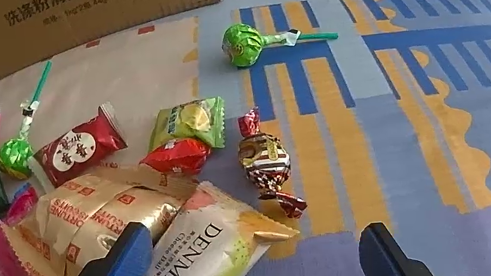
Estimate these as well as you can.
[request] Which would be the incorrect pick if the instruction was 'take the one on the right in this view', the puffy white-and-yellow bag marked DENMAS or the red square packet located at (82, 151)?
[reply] the red square packet
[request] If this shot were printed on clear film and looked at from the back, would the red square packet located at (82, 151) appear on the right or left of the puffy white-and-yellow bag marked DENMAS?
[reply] right
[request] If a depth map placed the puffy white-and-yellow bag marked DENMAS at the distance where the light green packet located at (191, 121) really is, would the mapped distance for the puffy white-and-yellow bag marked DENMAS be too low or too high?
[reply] too high
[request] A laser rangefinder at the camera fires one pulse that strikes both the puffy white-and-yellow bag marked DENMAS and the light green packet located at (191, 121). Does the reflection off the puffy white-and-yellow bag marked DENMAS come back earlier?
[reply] yes
